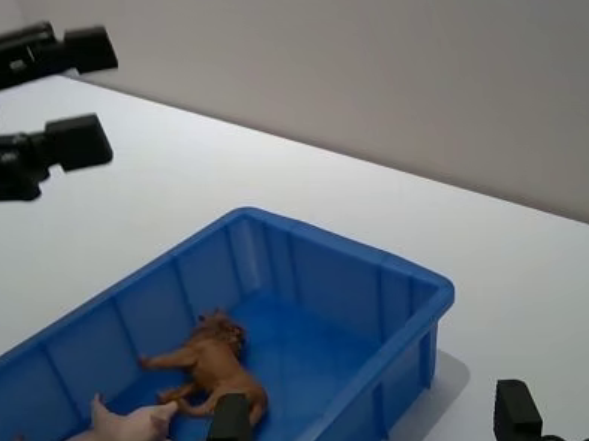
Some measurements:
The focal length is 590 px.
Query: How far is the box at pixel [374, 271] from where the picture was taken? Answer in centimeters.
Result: 36.2 centimeters
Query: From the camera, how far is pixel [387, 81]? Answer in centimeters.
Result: 57.6 centimeters
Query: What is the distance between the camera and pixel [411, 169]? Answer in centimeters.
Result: 59.7 centimeters
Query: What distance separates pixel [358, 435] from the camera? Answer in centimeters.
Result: 30.1 centimeters
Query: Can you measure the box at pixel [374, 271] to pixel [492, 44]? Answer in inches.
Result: 9.7 inches
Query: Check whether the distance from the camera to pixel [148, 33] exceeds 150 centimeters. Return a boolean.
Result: false
